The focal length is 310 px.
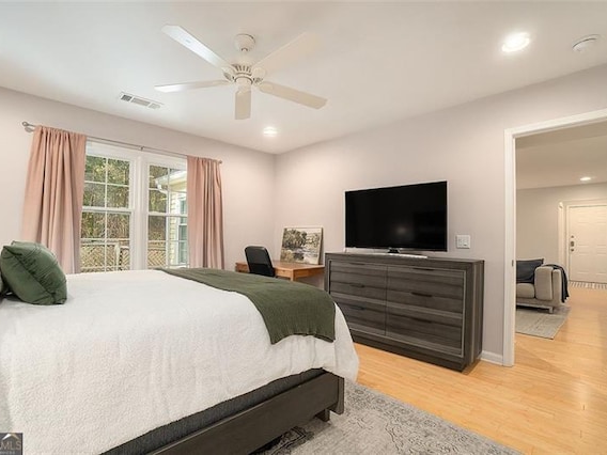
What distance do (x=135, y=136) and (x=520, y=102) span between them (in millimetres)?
4058

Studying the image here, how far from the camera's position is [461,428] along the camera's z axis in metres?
1.94

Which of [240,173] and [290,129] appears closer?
[290,129]

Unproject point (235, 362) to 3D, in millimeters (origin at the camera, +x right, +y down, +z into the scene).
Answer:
(-305, 603, 1398)

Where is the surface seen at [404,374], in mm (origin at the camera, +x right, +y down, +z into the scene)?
(867, 1266, 2728)

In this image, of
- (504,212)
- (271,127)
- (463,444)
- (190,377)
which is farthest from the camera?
(271,127)

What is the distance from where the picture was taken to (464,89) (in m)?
2.88

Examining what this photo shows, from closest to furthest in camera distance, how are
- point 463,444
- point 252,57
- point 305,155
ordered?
point 463,444
point 252,57
point 305,155

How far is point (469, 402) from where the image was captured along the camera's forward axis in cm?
228

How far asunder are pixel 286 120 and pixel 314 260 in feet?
6.32

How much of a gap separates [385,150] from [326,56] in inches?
67.1

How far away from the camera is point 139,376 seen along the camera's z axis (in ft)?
3.75

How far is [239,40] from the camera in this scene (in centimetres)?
212

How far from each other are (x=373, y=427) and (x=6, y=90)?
13.8ft

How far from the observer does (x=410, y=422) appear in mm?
1992

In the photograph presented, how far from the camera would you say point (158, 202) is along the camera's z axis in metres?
4.04

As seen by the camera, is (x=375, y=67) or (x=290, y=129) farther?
(x=290, y=129)

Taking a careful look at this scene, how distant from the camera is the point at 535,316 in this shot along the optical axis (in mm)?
4629

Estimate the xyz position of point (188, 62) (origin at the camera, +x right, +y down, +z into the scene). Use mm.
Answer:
(-906, -1300, 2456)

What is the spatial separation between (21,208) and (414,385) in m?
3.93

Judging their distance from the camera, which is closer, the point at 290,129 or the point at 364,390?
the point at 364,390

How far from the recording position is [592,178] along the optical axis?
722 cm

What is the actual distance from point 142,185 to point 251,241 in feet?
5.71
